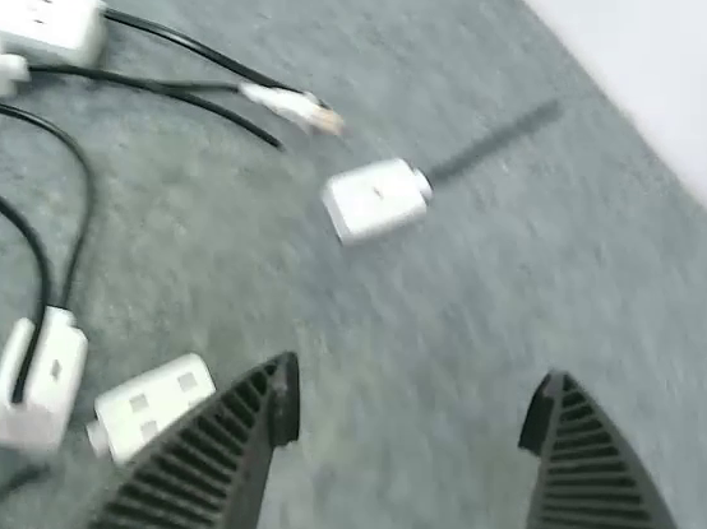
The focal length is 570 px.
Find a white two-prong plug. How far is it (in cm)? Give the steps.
Position in the image: (144, 405)
Endpoints: (92, 445), (201, 358)
Size in the image = √((201 − 92)² + (445 − 358)²) = 139 px
Real size ≈ 5.8 cm
Distance from the camera = focal length × real size ÷ size in the image = 570 × 5.8 ÷ 139 = 23.8 cm
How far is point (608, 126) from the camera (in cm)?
39.3
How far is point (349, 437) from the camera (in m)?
0.290
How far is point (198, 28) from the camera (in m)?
0.316
